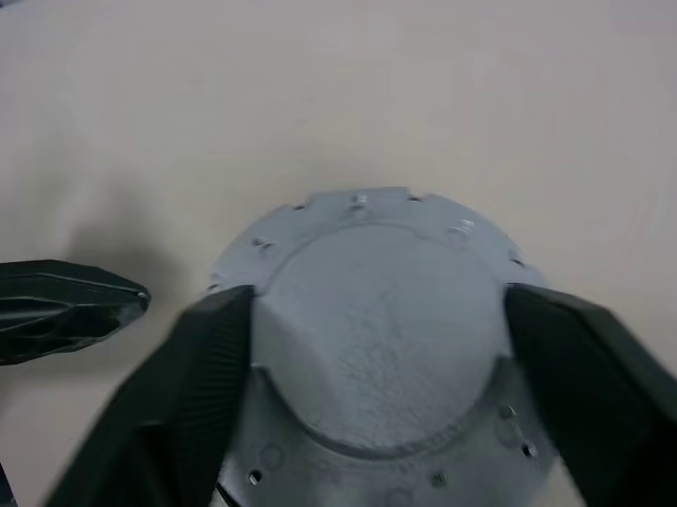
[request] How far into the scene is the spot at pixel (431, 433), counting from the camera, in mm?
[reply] 81 mm
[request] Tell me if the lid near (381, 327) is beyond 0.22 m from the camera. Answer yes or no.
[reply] No
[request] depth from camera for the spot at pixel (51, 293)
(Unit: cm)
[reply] 12.8 cm
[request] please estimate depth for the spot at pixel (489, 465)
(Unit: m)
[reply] 0.080 m
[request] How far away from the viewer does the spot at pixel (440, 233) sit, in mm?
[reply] 105 mm
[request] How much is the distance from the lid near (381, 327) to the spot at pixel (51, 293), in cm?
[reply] 10.5 cm
